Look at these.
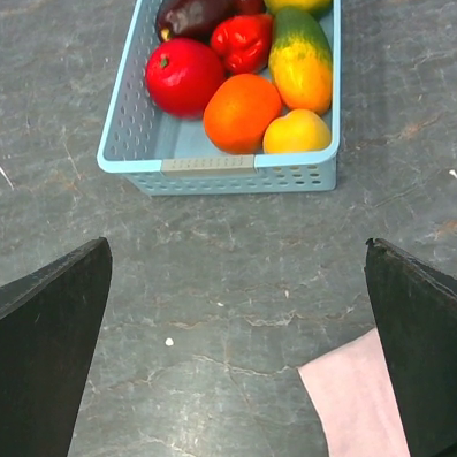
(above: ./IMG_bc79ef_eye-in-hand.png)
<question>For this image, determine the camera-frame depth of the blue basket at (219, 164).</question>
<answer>About 0.355 metres.</answer>
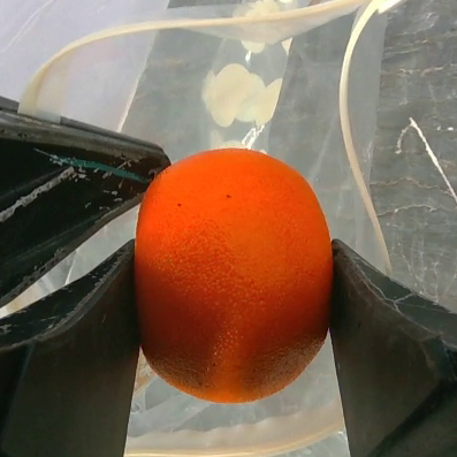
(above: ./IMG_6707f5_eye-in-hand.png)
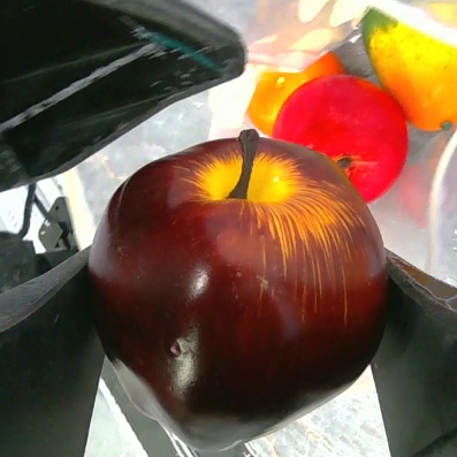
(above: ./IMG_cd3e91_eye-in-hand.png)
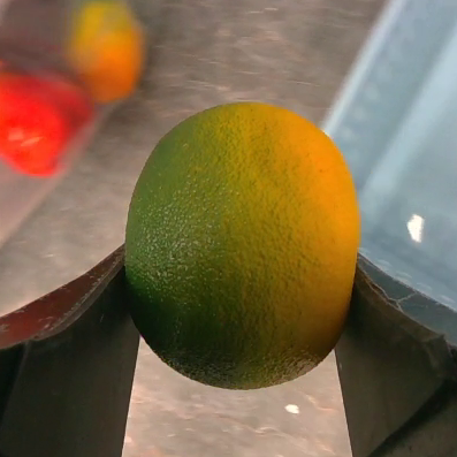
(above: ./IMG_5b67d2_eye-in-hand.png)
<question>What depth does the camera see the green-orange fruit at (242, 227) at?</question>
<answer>Close to 0.096 metres.</answer>
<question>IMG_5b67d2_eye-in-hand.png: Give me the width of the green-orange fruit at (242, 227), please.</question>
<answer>Close to 0.056 metres.</answer>
